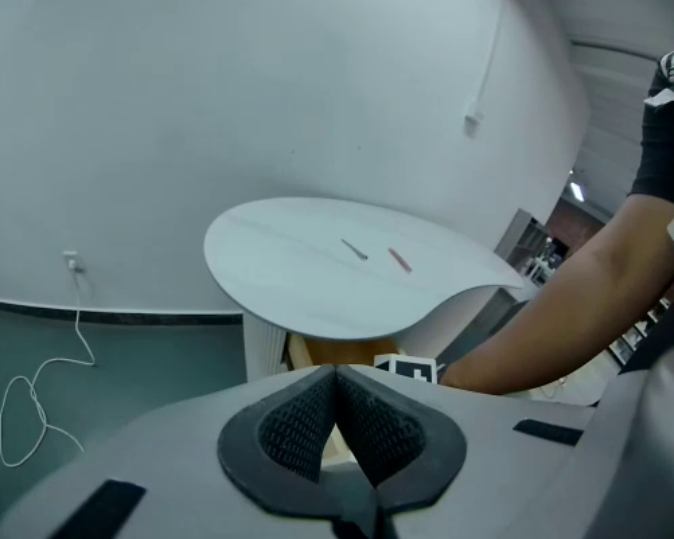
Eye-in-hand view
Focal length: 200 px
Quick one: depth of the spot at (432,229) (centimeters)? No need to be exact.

90 cm

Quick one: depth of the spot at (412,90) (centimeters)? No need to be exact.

63 cm

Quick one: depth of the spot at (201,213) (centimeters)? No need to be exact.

67 cm

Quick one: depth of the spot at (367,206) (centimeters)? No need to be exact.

87 cm

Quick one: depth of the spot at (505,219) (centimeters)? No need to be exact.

135 cm

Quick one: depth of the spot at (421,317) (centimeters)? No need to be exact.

35 cm

